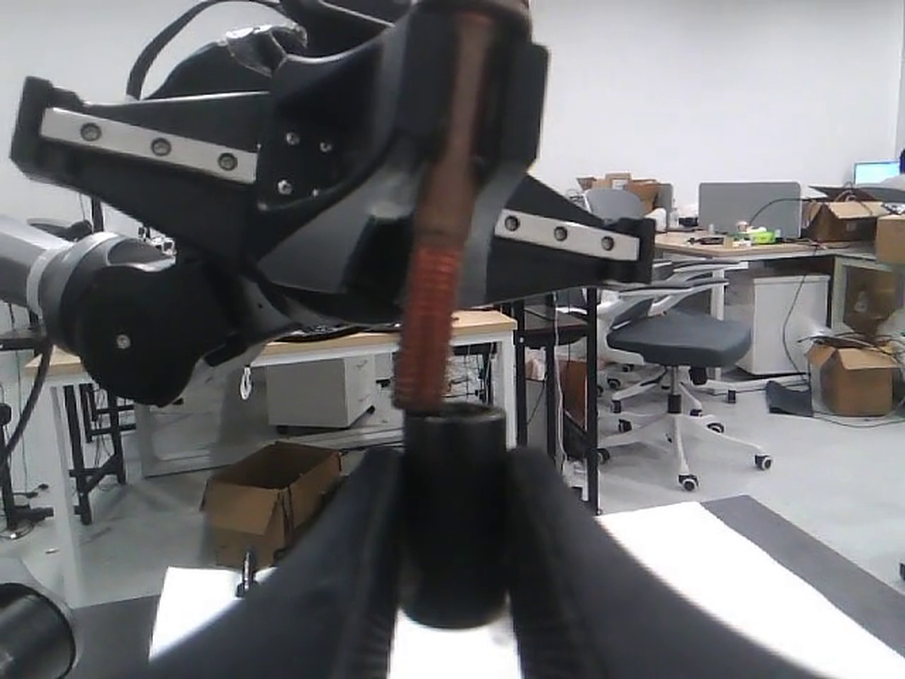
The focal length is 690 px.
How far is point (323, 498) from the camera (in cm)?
215.6
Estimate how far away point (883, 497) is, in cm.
232.3
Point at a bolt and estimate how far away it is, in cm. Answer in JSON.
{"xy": [89, 130], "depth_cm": 16.8}
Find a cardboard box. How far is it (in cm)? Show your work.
Location: (262, 498)
Opposite edges: (217, 553), (304, 445)
Size in the image = √((304 − 217)² + (553 − 445)²) = 139 px
Real size ≈ 42.1 cm
Depth = focal length × real size / size in the image = 690 × 42.1 / 139 = 209.0 cm
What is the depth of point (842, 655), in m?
0.565
